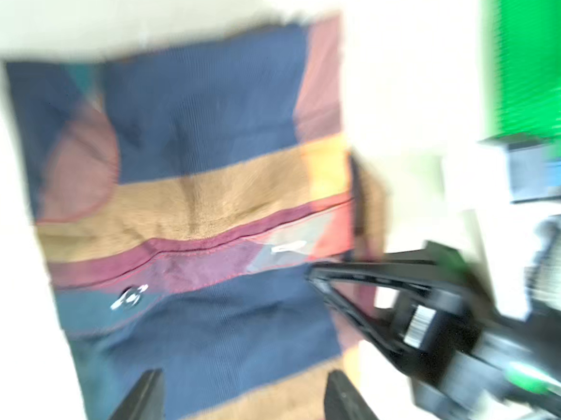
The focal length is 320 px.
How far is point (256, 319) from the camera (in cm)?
24.3
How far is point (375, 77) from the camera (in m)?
0.330
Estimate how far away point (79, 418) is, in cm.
22.2
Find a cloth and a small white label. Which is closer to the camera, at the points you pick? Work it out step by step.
Cloth: at (189, 174), depth ≈ 21.8 cm
Small white label: at (424, 315), depth ≈ 19.5 cm
Depths: 19.5 < 21.8
Closer: small white label
